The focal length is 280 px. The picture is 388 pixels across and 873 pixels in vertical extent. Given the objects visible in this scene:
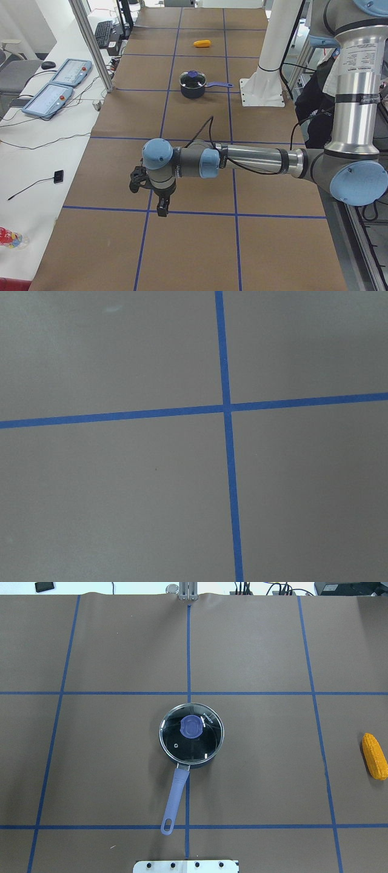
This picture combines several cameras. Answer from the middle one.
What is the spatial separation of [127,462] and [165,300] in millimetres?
221

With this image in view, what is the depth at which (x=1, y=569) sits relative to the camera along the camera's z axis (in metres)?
0.384

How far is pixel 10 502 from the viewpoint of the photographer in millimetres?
382

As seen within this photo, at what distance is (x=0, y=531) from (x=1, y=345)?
0.254 m

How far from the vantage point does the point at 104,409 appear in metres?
0.376

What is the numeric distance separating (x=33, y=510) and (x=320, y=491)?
385 millimetres

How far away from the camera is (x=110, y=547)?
0.378 meters

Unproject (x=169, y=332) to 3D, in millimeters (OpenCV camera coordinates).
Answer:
(-32, -138, 372)

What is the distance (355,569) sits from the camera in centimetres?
36.9

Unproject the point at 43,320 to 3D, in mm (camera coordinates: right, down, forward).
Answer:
(-202, -158, 377)

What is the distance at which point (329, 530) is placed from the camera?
1.210 ft

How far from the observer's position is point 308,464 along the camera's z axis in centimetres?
36.9

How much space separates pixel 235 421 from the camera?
1.216ft

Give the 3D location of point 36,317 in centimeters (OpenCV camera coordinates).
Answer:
(-21.2, -16.2, 37.7)

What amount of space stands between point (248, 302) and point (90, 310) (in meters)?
0.211

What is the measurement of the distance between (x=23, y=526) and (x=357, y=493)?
44.8cm

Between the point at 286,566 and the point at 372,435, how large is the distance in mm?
204

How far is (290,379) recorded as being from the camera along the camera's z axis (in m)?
0.368
